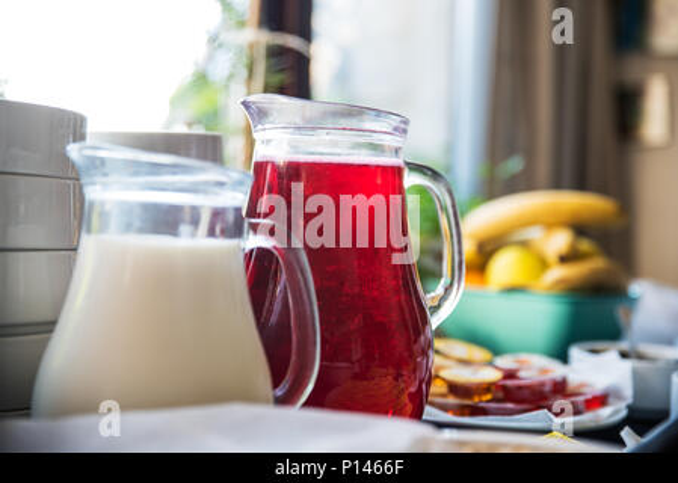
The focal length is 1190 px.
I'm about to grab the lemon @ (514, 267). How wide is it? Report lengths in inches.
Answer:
2.8 in, roughly.
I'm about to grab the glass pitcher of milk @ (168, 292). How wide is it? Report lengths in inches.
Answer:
5.9 in, roughly.
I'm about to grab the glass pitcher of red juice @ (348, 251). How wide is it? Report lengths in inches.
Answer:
5.7 in, roughly.
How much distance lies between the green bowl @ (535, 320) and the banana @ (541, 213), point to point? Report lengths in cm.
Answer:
32.6 cm
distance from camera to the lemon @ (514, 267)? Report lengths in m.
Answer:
1.433 m or so.
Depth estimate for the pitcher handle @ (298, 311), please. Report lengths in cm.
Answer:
Somewhere near 73.5 cm.
